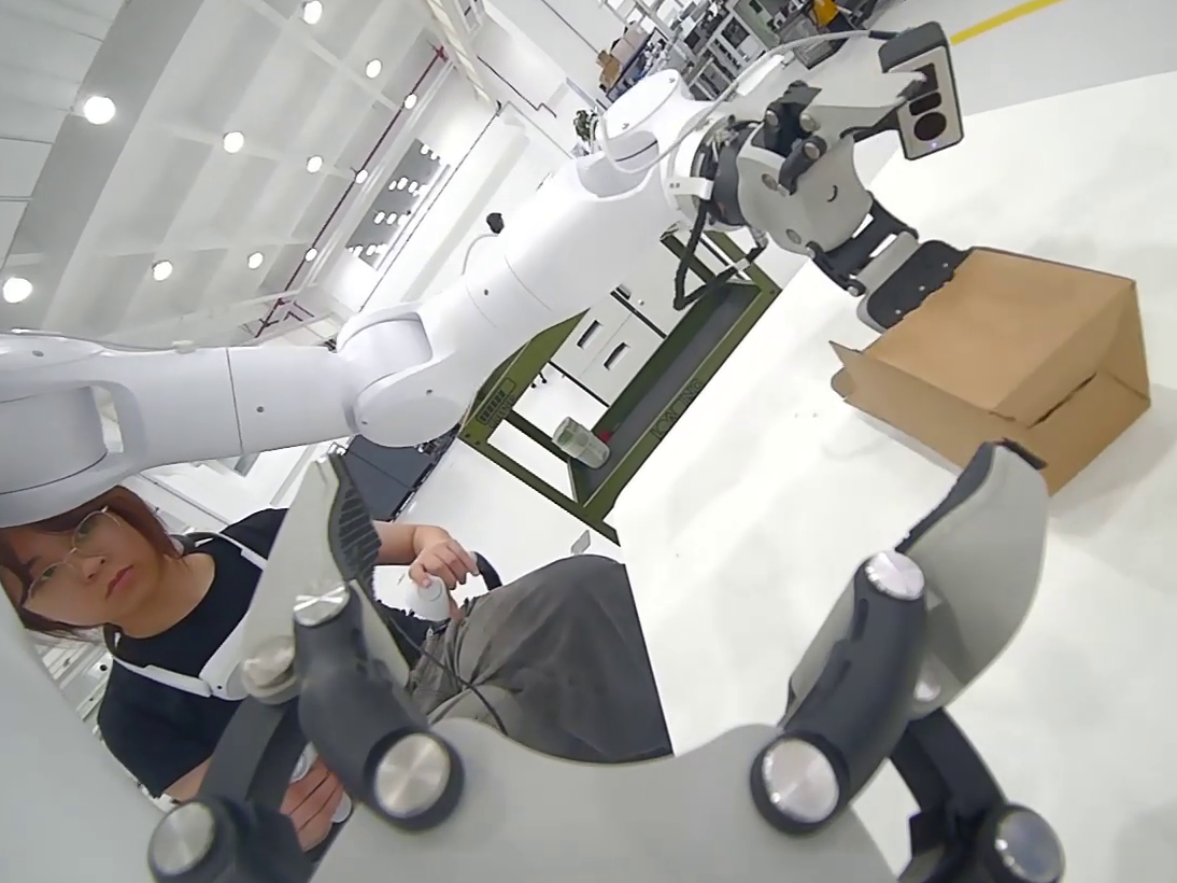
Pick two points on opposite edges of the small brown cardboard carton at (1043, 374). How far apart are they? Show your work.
Actual size: about 12.7 cm
Opposite edges: (881, 336), (1149, 399)
Size in pixels = sqrt((1149 - 881)^2 + (399 - 336)^2) = 275 px
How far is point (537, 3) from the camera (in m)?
4.388
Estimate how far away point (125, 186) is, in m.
3.733
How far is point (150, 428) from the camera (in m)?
0.364
